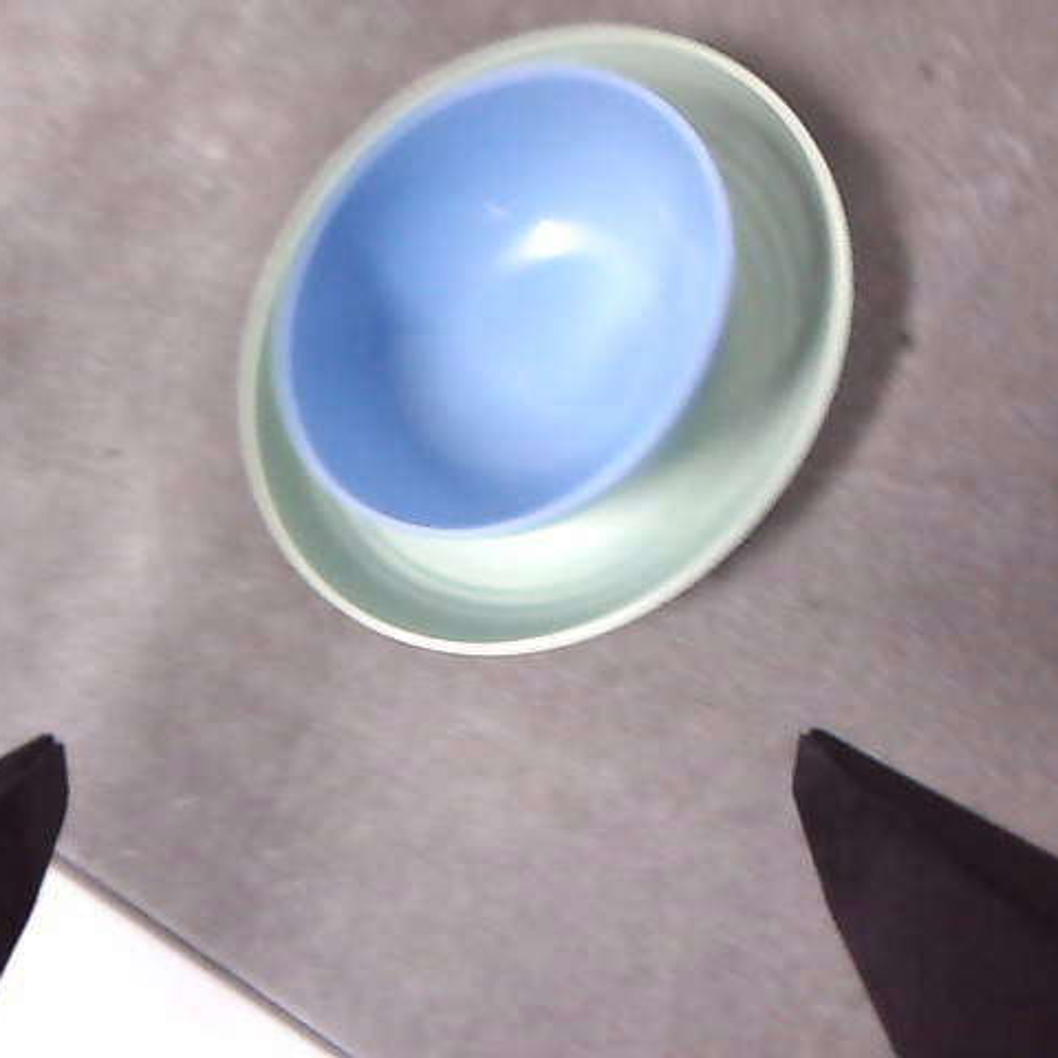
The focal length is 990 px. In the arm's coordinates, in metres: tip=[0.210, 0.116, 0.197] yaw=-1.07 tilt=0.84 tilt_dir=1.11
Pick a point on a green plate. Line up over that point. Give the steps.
Green plate: at (541, 589)
Where the gripper would land: (777, 797)
Error right in the picture ≈ -0.062 m
Error up in the picture ≈ 0.061 m
Picture right, in the arm's axes = (cos(yaw), sin(yaw)) = (cos(-1.07), sin(-1.07)) = (0.480, -0.877)
Picture up, in the arm's axes = (-sin(yaw), cos(yaw)) = (0.877, 0.480)
Move = error right × picture right + error up × picture up = -0.062 × (0.480, -0.877) + 0.061 × (0.877, 0.480) = (0.024, 0.084) m
Goal = tip + move = (0.210, 0.116) + (0.024, 0.084) = (0.234, 0.200) m
Length of the move = √(0.024² + 0.084²) = 0.087 m
Already lined up (within 0.02 m)? 0.087 ≥ 0.02, so no
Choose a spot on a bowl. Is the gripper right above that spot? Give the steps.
Bowl: at (503, 309)
Where the gripper would land: (777, 797)
Error right in the picture ≈ -0.071 m
Error up in the picture ≈ 0.157 m
Picture right, in the arm's axes = (cos(yaw), sin(yaw)) = (cos(-1.07), sin(-1.07)) = (0.480, -0.877)
Picture up, in the arm's axes = (-sin(yaw), cos(yaw)) = (0.877, 0.480)
Move = error right × picture right + error up × picture up = -0.071 × (0.480, -0.877) + 0.157 × (0.877, 0.480) = (0.104, 0.138) m
Goal = tip + move = (0.210, 0.116) + (0.104, 0.138) = (0.314, 0.254) m
Length of the move = √(0.104² + 0.138²) = 0.173 m
Lined up (within 0.02 m)? 0.173 ≥ 0.02, so no
